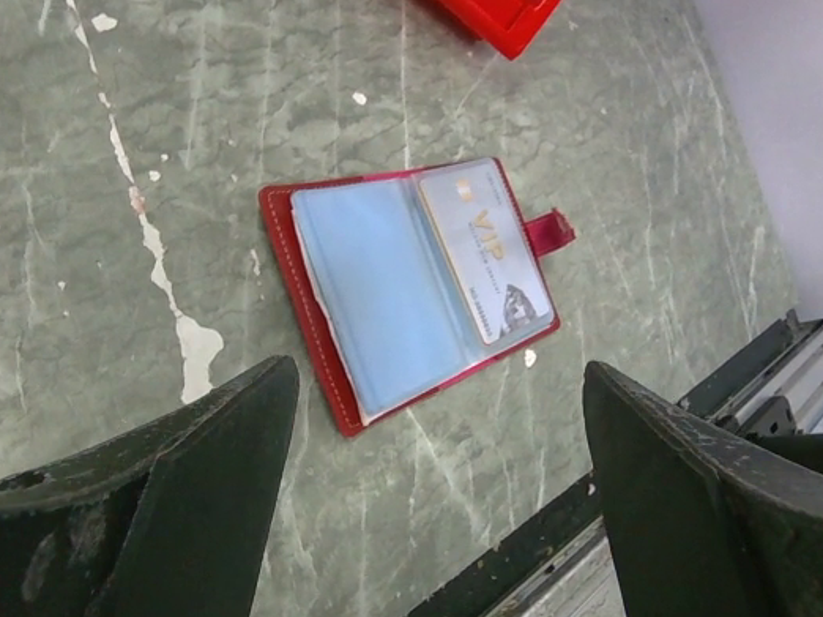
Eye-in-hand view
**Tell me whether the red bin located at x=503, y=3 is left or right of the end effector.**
Right.

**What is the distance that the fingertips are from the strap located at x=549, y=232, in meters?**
About 0.214 meters.

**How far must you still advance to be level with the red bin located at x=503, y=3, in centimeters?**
About 24.9 centimeters.

